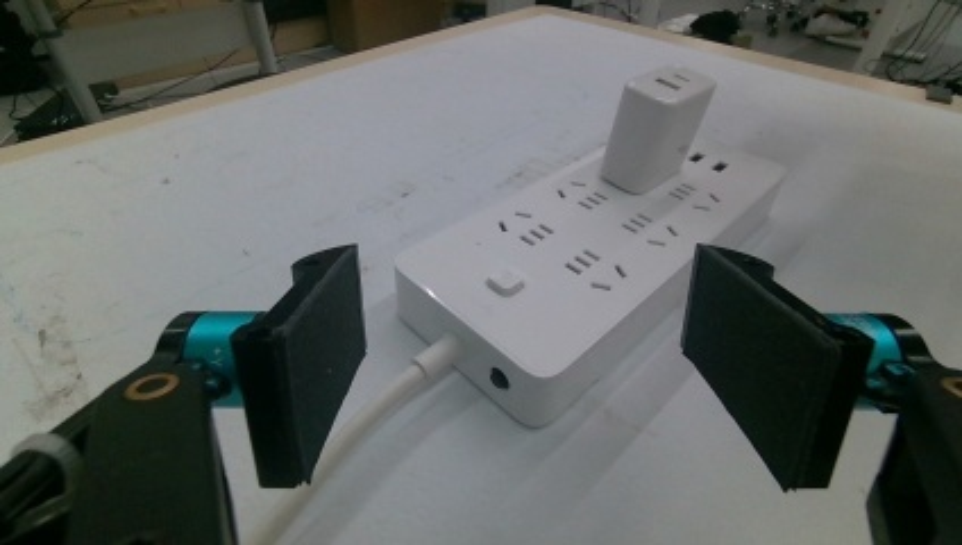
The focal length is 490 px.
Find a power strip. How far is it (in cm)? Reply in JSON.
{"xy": [550, 280], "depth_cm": 19.7}
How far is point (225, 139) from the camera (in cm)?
34.7
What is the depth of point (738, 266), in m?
0.092
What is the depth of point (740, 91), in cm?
45.2
